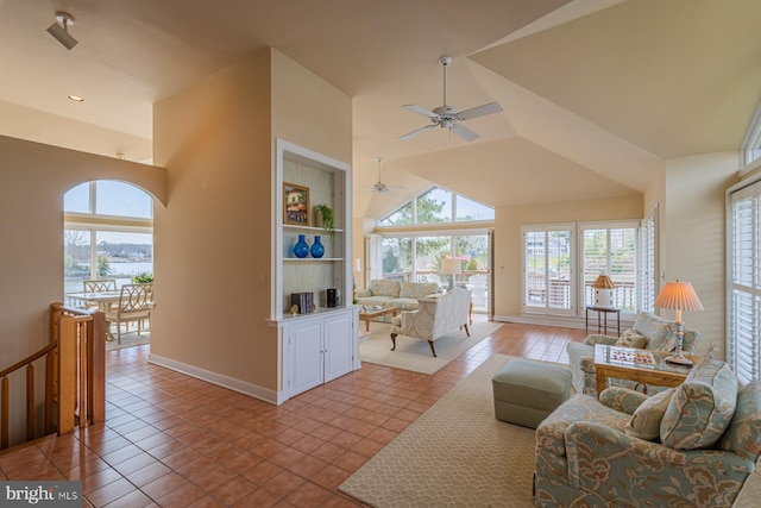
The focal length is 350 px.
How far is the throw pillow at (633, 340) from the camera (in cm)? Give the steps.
Endpoints: (618, 338), (646, 342)
True span ~ 29.9 cm
Apparent span = sqrt((646 - 618)**2 + (342 - 338)**2) = 28 px
Depth = focal length * true span / apparent span = 350 * 29.9 / 28 = 373.8 cm
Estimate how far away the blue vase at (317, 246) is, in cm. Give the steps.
Endpoints: (317, 235), (317, 258)
True span ~ 29.1 cm
Apparent span = 258 - 235 = 23 px
Depth = focal length * true span / apparent span = 350 * 29.1 / 23 = 442.8 cm
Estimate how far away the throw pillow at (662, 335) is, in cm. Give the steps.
Endpoints: (667, 322), (667, 352)
True span ~ 27.6 cm
Apparent span = 352 - 322 = 30 px
Depth = focal length * true span / apparent span = 350 * 27.6 / 30 = 322.0 cm
